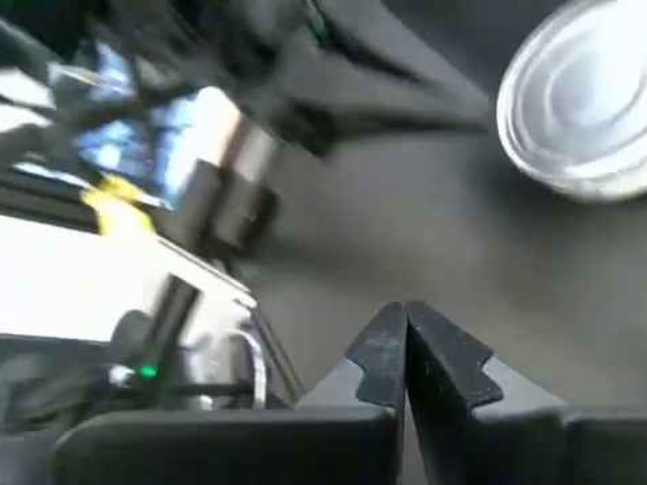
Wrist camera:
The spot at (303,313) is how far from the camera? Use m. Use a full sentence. The camera is separated from the spot at (303,313) by 0.360 meters.
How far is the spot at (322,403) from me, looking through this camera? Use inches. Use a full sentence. Seen from the camera, the spot at (322,403) lies at a depth of 2.3 inches.
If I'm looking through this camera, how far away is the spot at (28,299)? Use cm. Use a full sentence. The camera is separated from the spot at (28,299) by 208.1 centimeters.
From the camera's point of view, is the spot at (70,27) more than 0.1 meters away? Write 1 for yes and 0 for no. 1
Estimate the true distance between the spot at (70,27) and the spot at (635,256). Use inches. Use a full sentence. The direct distance between the spot at (70,27) and the spot at (635,256) works out to 9.6 inches.
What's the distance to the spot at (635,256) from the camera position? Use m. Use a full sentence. The estimated depth of the spot at (635,256) from the camera is 0.174 meters.
